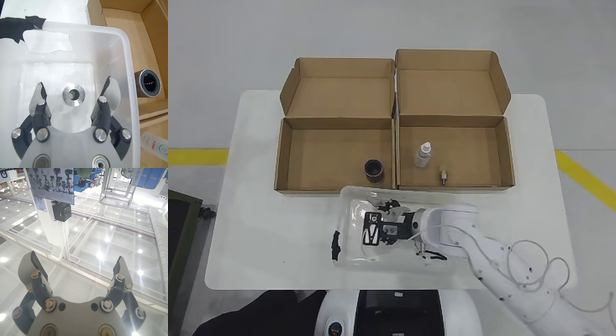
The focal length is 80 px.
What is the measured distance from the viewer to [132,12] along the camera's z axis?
25.9cm

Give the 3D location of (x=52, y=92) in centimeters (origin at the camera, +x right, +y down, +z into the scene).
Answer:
(-7.1, 1.9, 17.0)

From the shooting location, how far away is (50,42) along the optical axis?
0.115m

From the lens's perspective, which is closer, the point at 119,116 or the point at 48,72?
the point at 119,116

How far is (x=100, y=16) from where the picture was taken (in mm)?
161

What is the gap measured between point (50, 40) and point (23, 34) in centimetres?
3.6

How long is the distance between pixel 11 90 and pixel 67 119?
0.134m

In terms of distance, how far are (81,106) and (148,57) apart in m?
0.250

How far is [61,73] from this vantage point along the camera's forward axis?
0.180 meters

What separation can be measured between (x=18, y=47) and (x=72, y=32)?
9.6cm

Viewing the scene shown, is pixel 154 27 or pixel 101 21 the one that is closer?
pixel 101 21

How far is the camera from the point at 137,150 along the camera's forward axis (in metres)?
0.093

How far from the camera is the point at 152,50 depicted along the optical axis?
0.828 ft

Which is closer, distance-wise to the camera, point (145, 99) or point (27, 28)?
point (27, 28)

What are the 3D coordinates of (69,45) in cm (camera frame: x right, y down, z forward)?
(-2.6, -6.6, 12.7)

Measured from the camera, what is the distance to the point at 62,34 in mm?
102

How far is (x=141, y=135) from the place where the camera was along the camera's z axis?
0.195 metres

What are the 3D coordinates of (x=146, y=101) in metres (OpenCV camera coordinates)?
(0.167, 0.047, 0.218)

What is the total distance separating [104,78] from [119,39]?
7.1 cm

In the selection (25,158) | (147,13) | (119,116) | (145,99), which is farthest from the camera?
(147,13)

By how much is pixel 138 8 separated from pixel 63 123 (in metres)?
0.423

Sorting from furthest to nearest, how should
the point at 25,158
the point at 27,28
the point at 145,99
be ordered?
the point at 145,99 > the point at 27,28 > the point at 25,158

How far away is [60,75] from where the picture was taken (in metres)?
0.179
